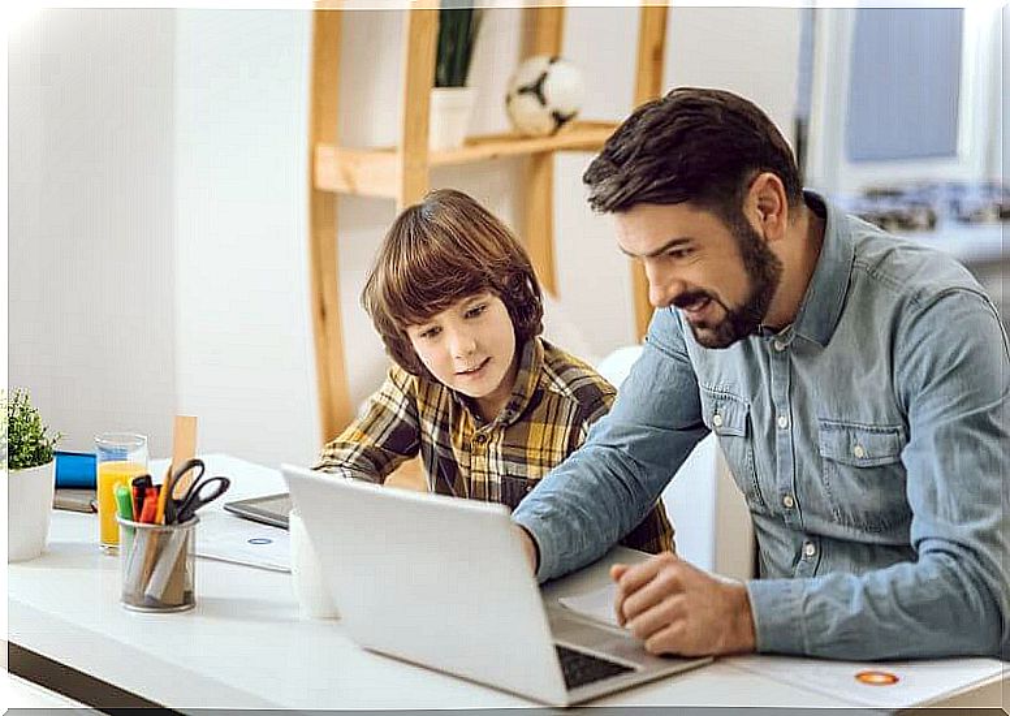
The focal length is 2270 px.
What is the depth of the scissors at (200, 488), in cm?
250.3
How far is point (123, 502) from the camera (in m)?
2.51
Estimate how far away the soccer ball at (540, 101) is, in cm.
445.2
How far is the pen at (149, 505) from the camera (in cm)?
249.7
